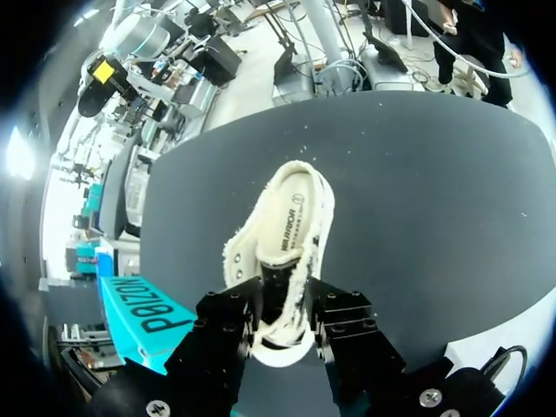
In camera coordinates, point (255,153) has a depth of 29.7 cm.
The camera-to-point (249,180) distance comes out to 29.2 cm.
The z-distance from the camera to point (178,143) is 173.9 cm.
